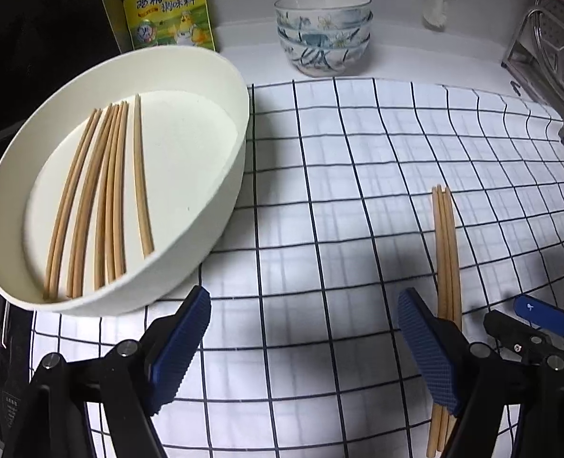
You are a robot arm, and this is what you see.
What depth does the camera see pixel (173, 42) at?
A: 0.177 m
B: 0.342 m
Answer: B
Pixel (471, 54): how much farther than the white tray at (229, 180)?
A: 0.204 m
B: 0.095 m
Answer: A
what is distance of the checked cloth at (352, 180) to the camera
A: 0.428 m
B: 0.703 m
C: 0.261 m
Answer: C
